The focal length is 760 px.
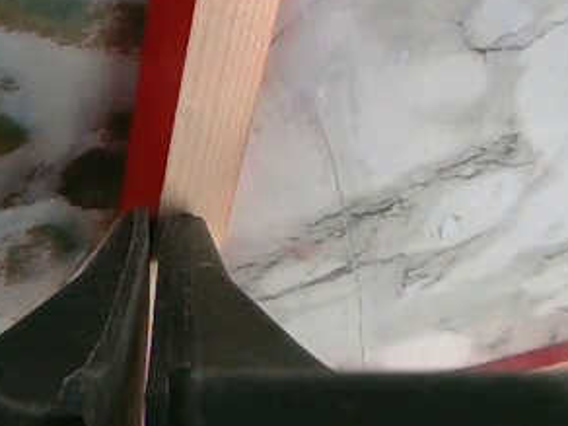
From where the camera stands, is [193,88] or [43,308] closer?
[43,308]

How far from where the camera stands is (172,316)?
0.093m

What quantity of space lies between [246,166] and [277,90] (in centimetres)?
2.1

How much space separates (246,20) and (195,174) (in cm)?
3.0

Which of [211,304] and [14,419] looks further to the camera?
[211,304]

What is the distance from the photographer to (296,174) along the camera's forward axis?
0.189 m

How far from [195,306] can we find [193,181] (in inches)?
1.89

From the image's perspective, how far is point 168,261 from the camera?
11.3 centimetres

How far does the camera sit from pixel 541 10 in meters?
0.193

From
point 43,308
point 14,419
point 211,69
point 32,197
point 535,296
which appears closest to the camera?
point 14,419

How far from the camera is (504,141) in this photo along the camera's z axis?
0.220m

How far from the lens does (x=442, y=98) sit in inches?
7.74

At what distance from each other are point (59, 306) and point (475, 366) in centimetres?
23.3

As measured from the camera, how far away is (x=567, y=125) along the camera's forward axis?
0.229m

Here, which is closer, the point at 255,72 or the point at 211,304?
the point at 211,304

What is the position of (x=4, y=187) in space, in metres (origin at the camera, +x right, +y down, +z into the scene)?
(-0.055, -0.005, 0.145)

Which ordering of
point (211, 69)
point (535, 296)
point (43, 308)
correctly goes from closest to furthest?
point (43, 308) → point (211, 69) → point (535, 296)

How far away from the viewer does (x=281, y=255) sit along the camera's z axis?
20.7cm

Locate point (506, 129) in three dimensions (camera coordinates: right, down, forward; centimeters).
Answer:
(6.1, -2.4, 21.7)

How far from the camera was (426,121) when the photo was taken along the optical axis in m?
0.199

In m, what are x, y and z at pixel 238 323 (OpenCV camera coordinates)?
(-0.006, 0.013, 0.091)

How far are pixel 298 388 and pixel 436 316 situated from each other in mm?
235

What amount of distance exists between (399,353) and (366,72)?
0.398 feet
